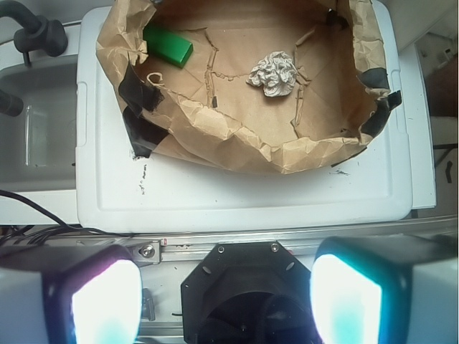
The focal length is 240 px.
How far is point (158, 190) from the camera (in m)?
0.266
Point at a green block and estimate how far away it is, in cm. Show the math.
Pixel: (168, 44)
Endpoints: (160, 58), (172, 31)
Size in the image = sqrt((172 - 160)^2 + (58 - 31)^2) = 30 px
Real size: about 3.4 cm
Distance = focal length * real size / size in the image = 240 * 3.4 / 30 = 27.2 cm
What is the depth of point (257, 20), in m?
0.270
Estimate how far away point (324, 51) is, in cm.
26.4
